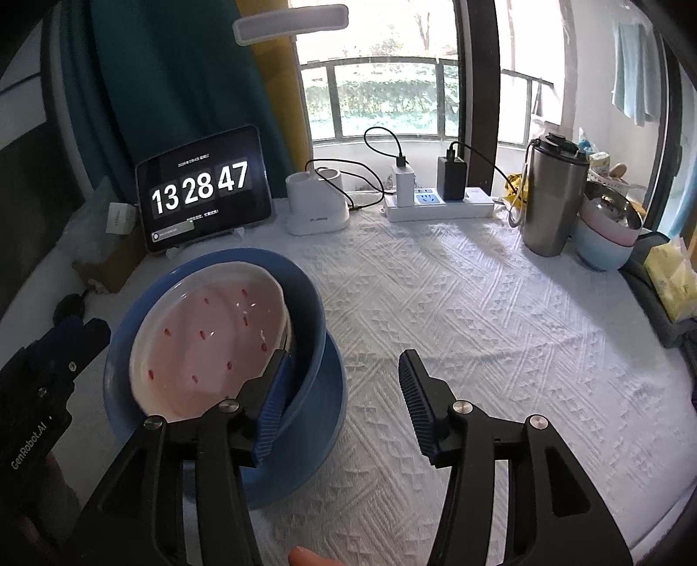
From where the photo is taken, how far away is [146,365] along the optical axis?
141 mm

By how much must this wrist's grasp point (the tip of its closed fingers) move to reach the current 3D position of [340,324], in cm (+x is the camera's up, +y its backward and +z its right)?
(-0.4, -14.2, -0.6)

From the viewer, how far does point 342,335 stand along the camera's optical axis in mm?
261

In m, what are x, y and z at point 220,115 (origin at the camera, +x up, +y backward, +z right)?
(0.293, -0.361, -0.216)

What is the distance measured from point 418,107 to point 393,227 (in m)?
1.720

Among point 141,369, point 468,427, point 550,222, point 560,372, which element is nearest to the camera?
point 468,427

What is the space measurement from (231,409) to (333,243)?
319 mm

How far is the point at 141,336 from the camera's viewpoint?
149 mm

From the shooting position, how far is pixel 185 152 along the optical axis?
367 mm

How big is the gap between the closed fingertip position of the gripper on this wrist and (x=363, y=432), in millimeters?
100

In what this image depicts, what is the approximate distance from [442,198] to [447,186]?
0.080 feet

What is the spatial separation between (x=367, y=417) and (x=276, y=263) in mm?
140

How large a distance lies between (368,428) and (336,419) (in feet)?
0.158

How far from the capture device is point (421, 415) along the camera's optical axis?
0.083 metres

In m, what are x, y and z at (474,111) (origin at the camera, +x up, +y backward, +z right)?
(0.343, -0.406, 0.256)

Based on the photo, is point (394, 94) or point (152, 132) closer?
point (152, 132)

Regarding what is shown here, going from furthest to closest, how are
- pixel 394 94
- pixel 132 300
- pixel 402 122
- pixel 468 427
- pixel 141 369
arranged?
pixel 402 122 → pixel 394 94 → pixel 132 300 → pixel 141 369 → pixel 468 427

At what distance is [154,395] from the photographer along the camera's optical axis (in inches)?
5.05

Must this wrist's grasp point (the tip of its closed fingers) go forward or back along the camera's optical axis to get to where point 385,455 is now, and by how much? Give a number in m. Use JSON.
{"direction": "forward", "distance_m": 0.042}

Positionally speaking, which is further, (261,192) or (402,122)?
(402,122)

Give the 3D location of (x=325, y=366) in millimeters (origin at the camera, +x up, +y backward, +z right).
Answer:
(-63, -199, -15)

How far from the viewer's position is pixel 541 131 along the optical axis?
1392 mm

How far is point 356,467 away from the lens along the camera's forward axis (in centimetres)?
16.7

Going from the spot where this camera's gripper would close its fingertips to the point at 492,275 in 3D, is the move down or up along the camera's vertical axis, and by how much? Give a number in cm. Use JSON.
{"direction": "up", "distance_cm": 4.8}

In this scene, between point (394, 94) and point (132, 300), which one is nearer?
point (132, 300)

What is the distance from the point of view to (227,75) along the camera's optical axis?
299 mm

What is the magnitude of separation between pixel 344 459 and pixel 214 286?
0.165 meters
